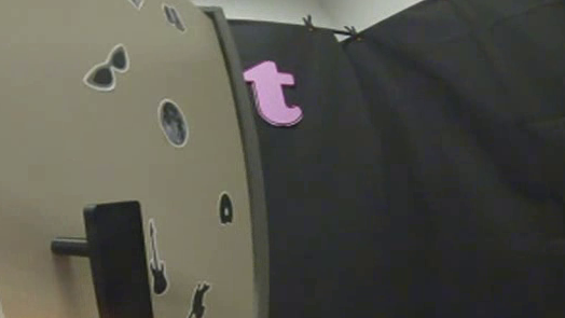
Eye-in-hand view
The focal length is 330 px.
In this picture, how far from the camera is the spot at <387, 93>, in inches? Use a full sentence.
Along the camera's viewing axis, the spot at <387, 93> is 46.3 in out.

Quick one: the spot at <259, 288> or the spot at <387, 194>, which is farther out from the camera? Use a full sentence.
In this photo, of the spot at <387, 194> and the spot at <259, 288>, the more distant one is the spot at <387, 194>.

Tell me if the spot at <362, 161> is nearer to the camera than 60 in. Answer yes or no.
yes

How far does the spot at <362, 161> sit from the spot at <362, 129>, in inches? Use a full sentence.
Taking depth into account, the spot at <362, 129> and the spot at <362, 161> are 5.1 in apart.

